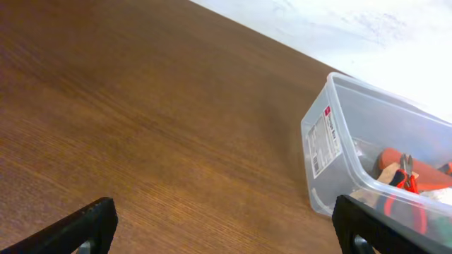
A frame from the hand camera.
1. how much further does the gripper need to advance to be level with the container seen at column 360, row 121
27.0 centimetres
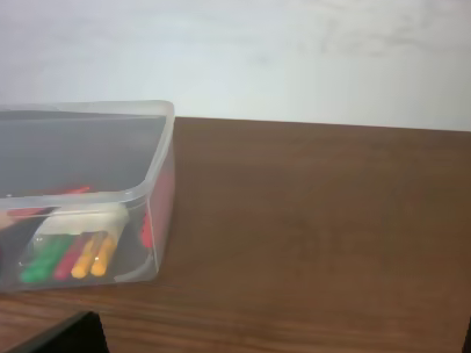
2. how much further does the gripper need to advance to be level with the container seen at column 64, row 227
15.9 centimetres
